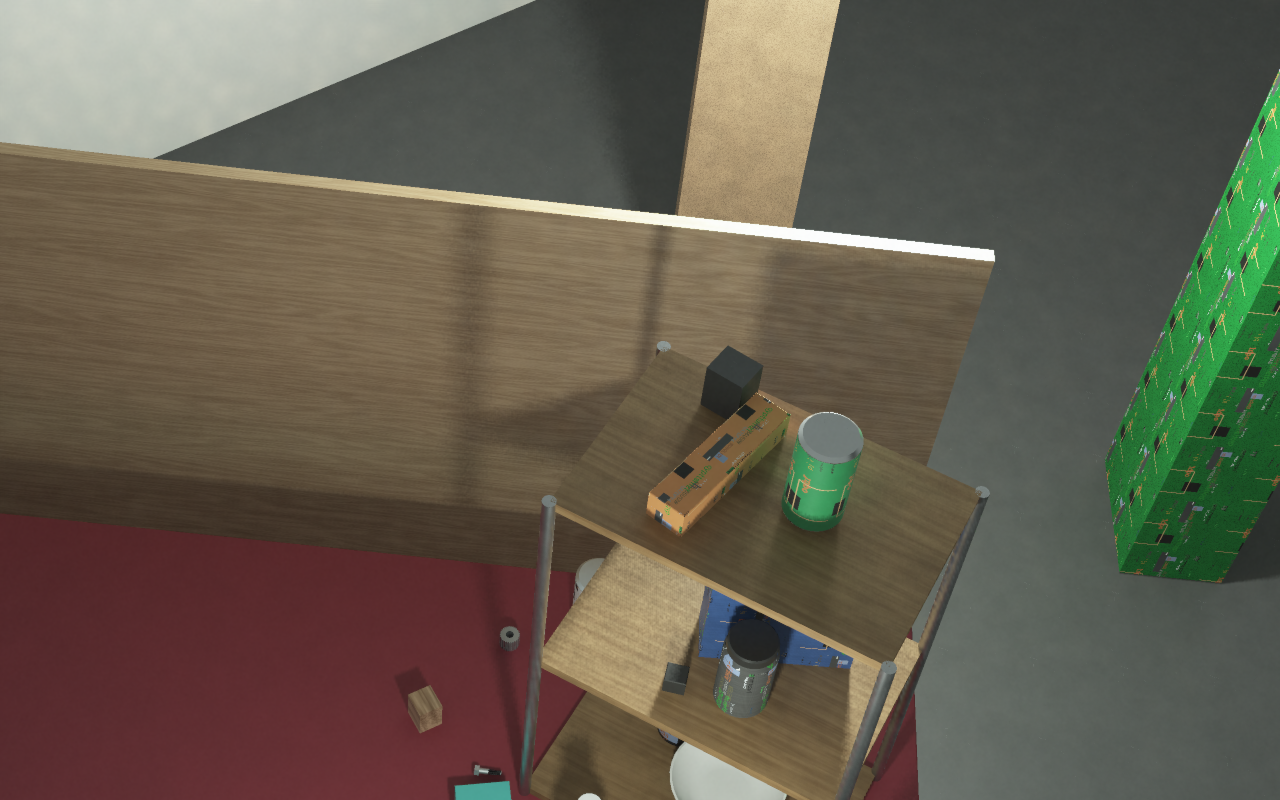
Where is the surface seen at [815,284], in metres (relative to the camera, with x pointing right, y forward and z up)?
(0.228, 2.403, 0.150)

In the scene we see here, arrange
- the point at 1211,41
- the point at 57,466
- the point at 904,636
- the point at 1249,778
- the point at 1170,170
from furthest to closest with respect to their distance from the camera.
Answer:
the point at 1211,41
the point at 1170,170
the point at 1249,778
the point at 57,466
the point at 904,636

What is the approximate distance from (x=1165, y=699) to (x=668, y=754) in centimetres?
148.8

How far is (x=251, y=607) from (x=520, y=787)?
0.461 metres

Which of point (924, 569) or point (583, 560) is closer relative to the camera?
point (924, 569)

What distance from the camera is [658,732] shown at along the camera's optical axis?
7.981 ft

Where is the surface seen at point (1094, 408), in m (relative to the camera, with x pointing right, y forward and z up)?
(0.985, 4.009, -0.018)

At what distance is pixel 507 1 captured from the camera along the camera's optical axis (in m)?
4.687

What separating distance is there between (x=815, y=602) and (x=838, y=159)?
107.70 inches

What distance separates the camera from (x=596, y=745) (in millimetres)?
2412

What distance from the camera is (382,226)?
237.3cm

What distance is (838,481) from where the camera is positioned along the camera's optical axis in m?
1.847

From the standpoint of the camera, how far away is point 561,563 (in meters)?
2.909

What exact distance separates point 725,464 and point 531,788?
2.171 feet

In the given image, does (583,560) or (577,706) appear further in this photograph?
(583,560)

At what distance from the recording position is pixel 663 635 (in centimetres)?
217.3

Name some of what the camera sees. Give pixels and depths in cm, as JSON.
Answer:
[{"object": "jar", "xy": [746, 668], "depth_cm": 203.2}, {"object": "can", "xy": [821, 471], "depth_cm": 183.4}]

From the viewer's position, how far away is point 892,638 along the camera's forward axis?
183.6 centimetres
